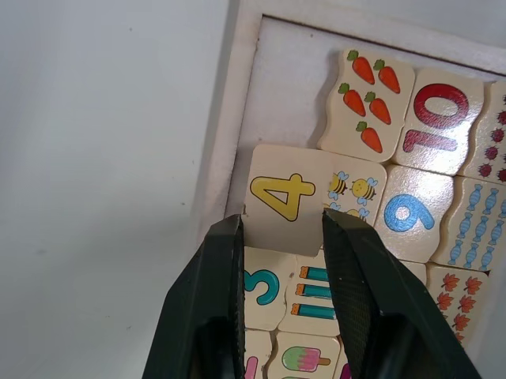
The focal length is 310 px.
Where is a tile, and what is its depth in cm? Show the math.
Location: (447, 99)
Endpoints: (426, 169), (454, 74)
Size in pixels = √((454 − 426)² + (169 − 74)²) = 99 px
Physical size ≈ 3.5 cm
Depth = focal length × physical size ÷ size in pixels = 310 × 3.5 ÷ 99 = 11.0 cm
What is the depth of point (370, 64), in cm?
10.6
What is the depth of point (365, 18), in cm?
10.6
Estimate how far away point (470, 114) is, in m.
0.112
